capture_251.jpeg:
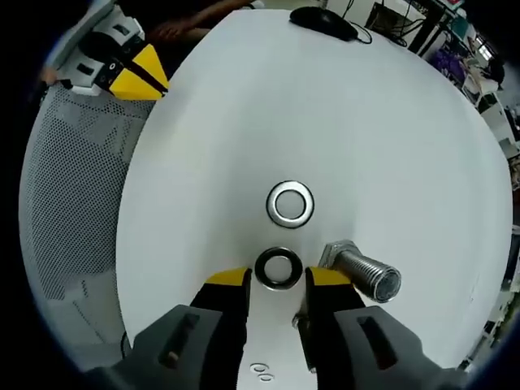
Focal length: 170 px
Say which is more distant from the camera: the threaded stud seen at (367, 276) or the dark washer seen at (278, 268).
the dark washer
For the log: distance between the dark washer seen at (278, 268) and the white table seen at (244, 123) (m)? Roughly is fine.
~0.13 m
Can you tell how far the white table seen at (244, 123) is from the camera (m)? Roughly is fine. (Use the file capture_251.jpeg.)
~0.14 m
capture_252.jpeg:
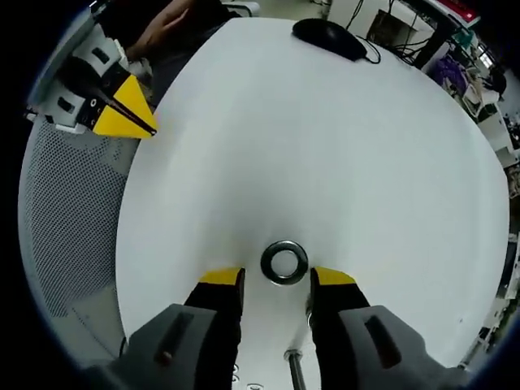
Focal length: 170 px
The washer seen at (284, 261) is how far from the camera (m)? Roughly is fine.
~0.13 m
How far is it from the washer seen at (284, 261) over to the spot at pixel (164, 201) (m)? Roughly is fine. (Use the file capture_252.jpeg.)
~0.12 m
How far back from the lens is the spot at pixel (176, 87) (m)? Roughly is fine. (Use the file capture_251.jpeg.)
~0.16 m
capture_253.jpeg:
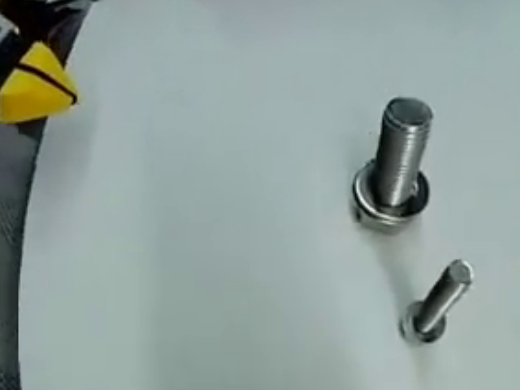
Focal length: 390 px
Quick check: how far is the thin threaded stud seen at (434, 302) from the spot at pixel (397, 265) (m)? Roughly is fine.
~0.05 m
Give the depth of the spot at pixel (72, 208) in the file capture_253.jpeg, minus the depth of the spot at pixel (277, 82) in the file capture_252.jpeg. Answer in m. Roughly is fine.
0.07 m
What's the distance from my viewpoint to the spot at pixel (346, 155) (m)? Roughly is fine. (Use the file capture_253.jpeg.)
~0.21 m
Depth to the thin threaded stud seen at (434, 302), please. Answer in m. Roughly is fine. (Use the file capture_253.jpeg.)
~0.12 m
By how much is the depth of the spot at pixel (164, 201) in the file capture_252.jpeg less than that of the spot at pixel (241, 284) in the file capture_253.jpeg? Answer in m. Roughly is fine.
0.04 m
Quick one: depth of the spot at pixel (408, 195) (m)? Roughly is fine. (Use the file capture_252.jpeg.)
~0.13 m
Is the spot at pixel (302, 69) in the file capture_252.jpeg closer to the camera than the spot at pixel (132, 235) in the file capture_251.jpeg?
no
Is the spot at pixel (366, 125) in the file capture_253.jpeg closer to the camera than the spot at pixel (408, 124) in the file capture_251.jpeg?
no
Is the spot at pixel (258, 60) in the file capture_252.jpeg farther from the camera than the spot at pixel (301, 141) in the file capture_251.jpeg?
yes
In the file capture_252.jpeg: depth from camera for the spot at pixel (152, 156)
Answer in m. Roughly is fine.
~0.14 m
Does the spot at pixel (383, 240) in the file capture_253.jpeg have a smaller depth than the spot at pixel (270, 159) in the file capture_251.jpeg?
no
